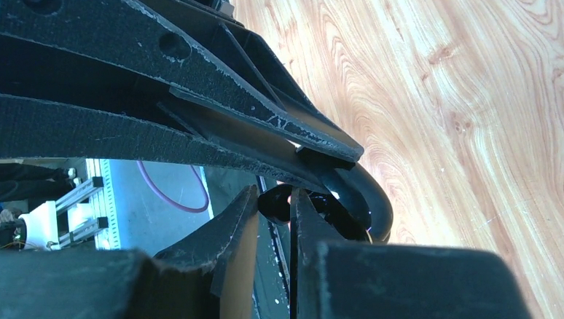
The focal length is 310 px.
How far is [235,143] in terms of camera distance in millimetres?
119

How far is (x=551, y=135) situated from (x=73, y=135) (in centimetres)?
40.6

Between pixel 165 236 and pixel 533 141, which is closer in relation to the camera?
pixel 533 141

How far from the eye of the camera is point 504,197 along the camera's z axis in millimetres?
336

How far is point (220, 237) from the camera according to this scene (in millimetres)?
85

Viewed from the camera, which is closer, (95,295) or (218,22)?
(95,295)

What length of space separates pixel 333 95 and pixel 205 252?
16.37 inches

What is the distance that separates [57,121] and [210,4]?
8.5 cm

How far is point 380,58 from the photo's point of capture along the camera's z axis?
422 millimetres

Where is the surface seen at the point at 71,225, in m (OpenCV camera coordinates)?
(-0.632, 0.198, 0.932)

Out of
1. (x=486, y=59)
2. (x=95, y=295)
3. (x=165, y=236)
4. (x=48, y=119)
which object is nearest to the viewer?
(x=95, y=295)

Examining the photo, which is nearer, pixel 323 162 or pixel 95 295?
pixel 95 295

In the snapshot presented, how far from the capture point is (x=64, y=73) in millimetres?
95

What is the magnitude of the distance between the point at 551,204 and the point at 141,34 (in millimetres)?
394

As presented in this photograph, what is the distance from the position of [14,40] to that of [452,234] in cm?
40.8

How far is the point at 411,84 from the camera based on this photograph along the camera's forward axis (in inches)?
15.64

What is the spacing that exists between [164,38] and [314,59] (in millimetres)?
418

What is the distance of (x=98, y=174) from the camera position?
85.2 centimetres

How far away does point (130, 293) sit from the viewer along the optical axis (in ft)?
0.11

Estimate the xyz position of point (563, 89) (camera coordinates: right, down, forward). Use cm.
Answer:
(28.5, -7.0, 31.2)

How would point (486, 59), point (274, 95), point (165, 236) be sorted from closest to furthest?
point (274, 95)
point (486, 59)
point (165, 236)

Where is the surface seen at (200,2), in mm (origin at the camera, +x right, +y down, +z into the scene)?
(-37, -71, 140)

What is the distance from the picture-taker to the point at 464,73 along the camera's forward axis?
1.191 feet
